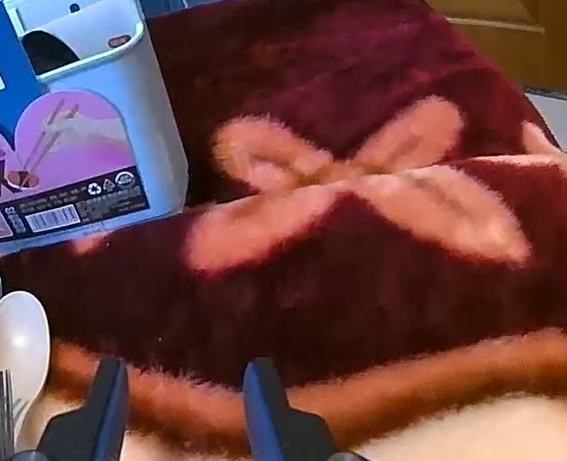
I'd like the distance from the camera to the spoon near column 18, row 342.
About 6.6 in
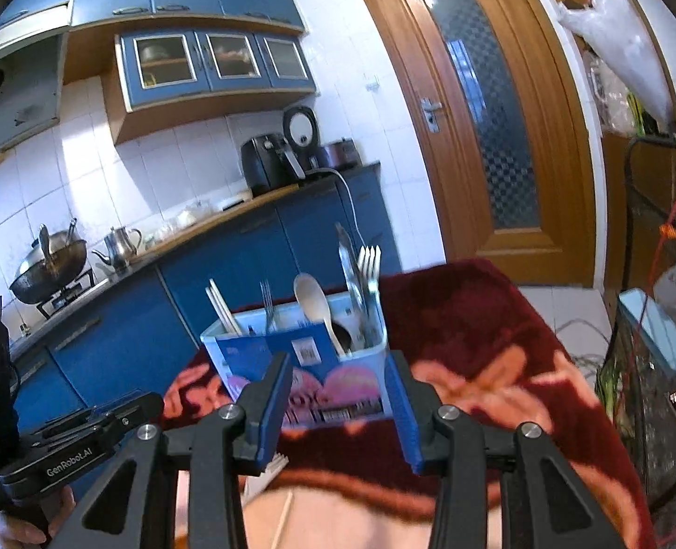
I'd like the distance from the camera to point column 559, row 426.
About 6.5 in
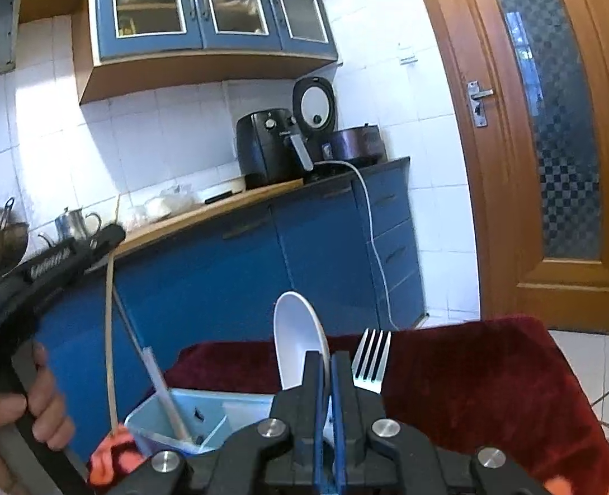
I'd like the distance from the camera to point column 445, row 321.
About 61.3 in
